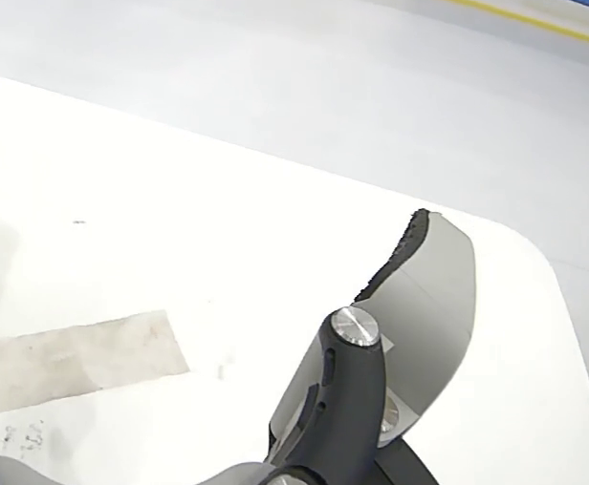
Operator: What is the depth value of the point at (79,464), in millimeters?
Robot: Depth: 263 millimeters.
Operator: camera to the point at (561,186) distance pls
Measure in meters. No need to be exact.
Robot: It's about 1.90 meters away.
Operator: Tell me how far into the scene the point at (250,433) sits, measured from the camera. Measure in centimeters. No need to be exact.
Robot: Around 32 centimeters.
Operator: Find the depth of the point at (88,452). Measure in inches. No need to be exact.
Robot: Depth: 11 inches.
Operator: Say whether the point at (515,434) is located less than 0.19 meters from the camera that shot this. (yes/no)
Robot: No.
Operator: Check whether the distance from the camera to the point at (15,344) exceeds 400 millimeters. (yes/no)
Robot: No.
